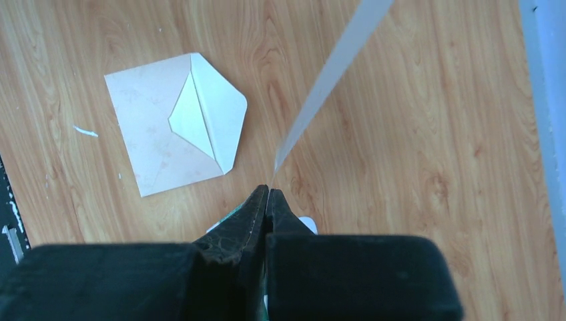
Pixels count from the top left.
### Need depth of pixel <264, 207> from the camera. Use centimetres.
11.4

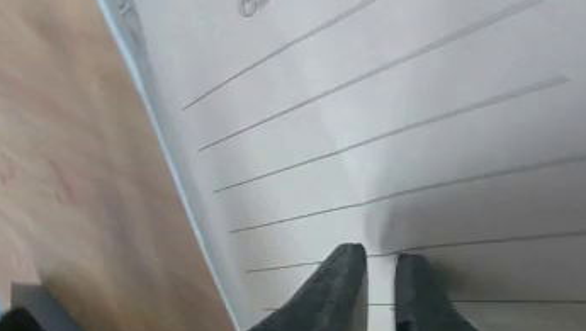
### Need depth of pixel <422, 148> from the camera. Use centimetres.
13.4

